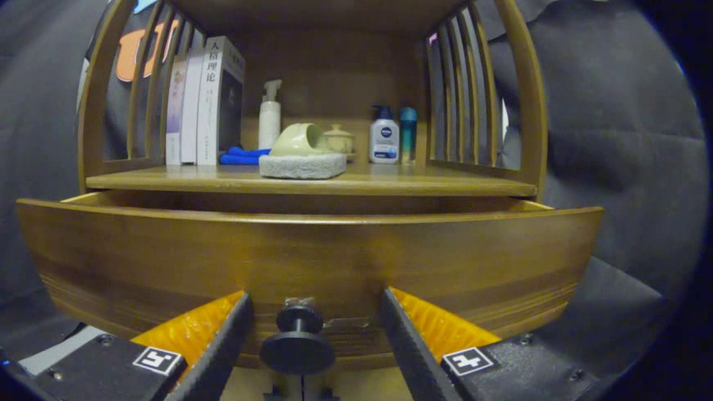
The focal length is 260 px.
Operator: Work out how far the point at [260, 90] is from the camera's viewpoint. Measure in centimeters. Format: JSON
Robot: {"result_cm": 51.0}
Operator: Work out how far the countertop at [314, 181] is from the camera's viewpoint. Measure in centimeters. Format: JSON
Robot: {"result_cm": 22.6}
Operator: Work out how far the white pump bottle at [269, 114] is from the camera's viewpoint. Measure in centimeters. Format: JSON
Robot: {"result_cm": 48.0}
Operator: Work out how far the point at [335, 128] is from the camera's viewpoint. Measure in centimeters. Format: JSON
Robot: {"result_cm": 50.9}
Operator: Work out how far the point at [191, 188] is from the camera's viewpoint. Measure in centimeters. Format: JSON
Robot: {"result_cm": 20.0}
